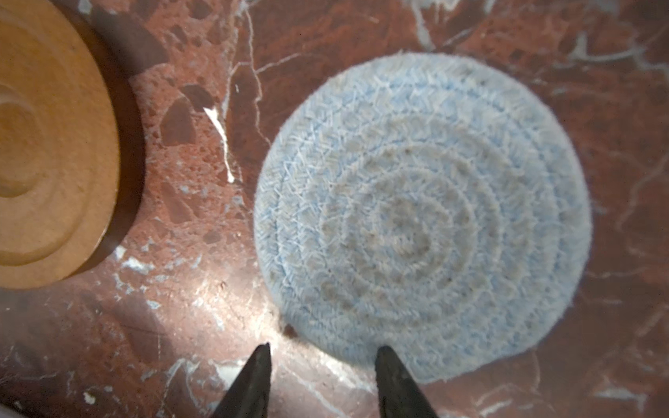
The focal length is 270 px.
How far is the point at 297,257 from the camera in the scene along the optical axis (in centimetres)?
9.5

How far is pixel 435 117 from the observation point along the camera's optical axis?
0.085 meters

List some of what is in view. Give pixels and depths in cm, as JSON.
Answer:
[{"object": "grey-blue woven coaster", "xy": [422, 221], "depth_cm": 9.0}]

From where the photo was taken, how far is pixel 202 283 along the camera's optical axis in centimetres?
10.6

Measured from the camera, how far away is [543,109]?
85 mm

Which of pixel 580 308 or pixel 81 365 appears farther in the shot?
pixel 81 365

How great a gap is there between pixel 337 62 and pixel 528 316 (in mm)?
102

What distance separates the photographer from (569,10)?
84 mm

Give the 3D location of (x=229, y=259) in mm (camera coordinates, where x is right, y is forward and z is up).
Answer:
(-42, 104, -19)

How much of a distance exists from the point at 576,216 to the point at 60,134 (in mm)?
179

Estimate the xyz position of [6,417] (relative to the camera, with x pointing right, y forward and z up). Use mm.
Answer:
(-152, 115, -90)

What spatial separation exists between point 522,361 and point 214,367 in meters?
0.120

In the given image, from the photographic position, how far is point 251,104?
0.309ft

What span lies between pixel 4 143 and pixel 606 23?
0.212 metres

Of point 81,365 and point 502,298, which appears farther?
point 81,365

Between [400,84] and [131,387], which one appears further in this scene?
[131,387]

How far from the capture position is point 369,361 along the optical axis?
0.099 meters

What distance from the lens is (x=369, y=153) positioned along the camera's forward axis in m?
0.088
